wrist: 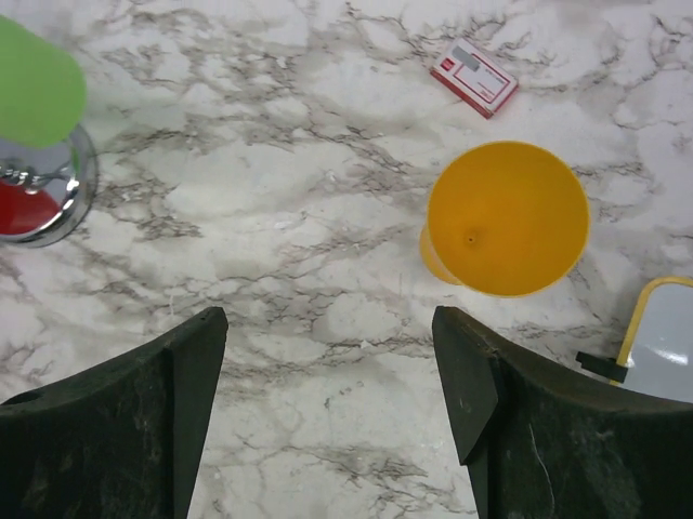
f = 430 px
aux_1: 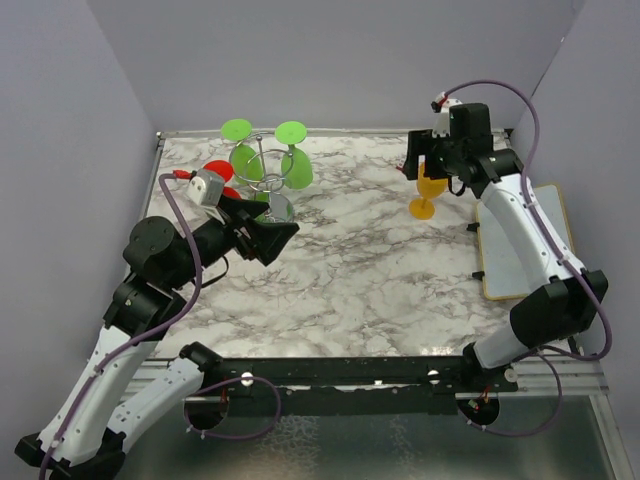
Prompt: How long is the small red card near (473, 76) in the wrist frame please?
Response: My estimate is 6.8 centimetres.

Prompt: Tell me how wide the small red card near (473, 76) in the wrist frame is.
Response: 4.1 centimetres wide.

